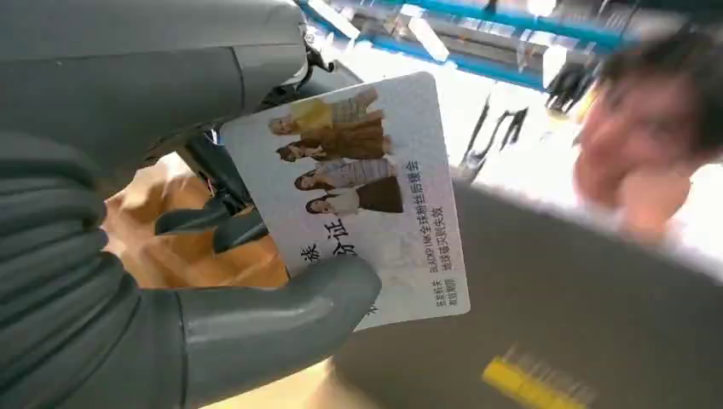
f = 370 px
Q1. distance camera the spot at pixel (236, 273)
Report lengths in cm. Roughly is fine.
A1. I'd say 39 cm.

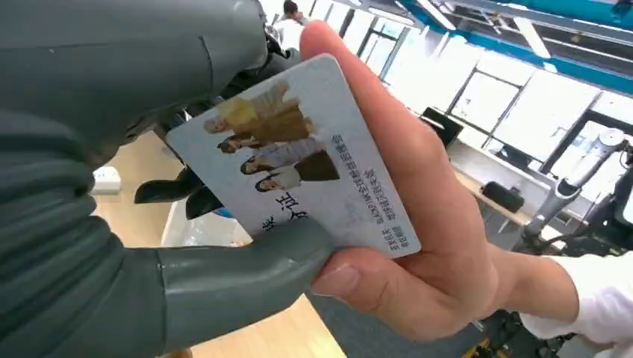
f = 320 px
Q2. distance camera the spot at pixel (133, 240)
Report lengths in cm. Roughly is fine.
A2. I'd say 49 cm.

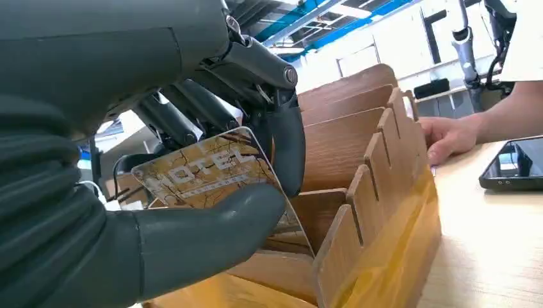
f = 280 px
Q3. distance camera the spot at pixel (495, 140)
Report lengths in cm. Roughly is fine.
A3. I'd say 41 cm.

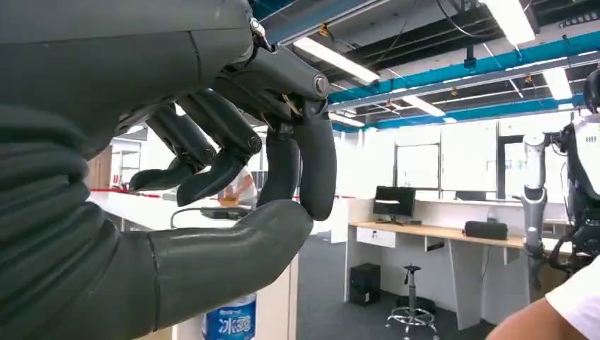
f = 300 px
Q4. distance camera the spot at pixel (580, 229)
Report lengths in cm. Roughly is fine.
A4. I'd say 134 cm.

